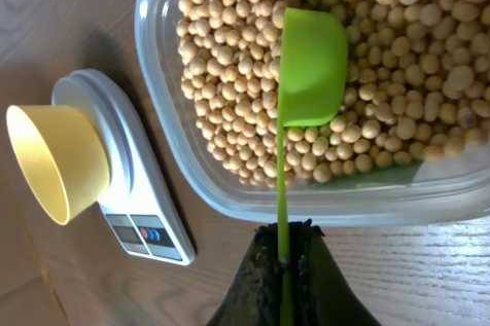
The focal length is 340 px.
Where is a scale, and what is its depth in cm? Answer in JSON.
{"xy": [137, 206], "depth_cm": 34.4}
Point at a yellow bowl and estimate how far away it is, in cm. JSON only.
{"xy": [55, 139], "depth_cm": 27.5}
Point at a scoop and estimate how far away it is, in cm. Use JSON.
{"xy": [315, 46], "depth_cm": 11.7}
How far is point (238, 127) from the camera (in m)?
0.148
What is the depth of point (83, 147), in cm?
29.3
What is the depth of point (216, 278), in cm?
33.3
